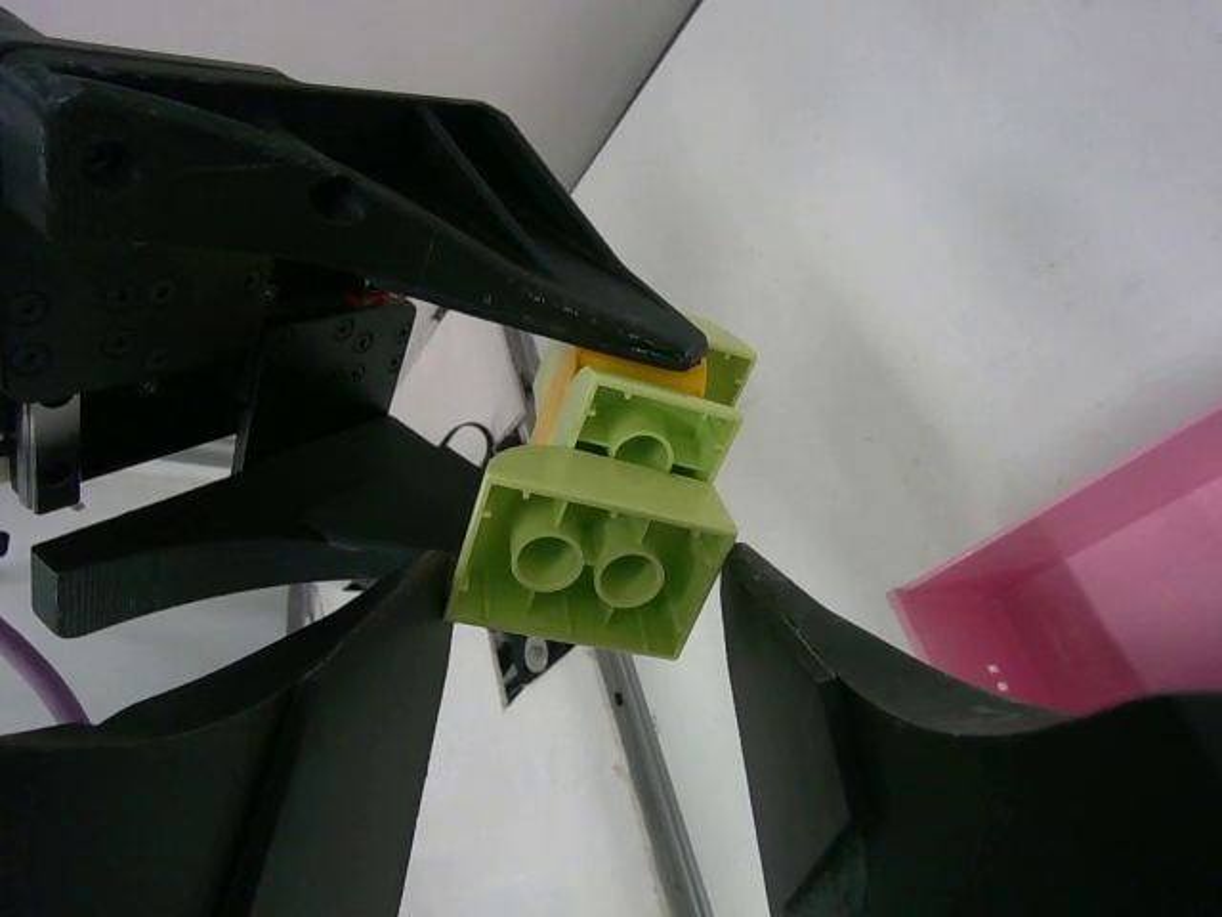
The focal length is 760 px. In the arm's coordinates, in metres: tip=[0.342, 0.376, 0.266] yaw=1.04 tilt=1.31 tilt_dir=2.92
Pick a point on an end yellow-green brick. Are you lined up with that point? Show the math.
End yellow-green brick: at (592, 554)
Going straight down, the gripper lands at: (588, 561)
Error right in the image ≈ 0.010 m
Error up in the image ≈ -0.001 m
Image right, in the arm's axes = (cos(yaw), sin(yaw)) = (cos(1.04), sin(1.04)) = (0.506, 0.862)
Image up, in the arm's axes = (-sin(yaw), cos(yaw)) = (-0.862, 0.506)
Move = error right · image right + error up · image up = 0.010 · (0.506, 0.862) + (-0.001) · (-0.862, 0.506) = (0.006, 0.008) m
Goal = tip + move = (0.342, 0.376) + (0.006, 0.008) = (0.348, 0.384) m
Length of the move = √(0.006² + 0.008²) = 0.010 m
Lined up (within 0.02 m)? 0.010 < 0.02, so yes
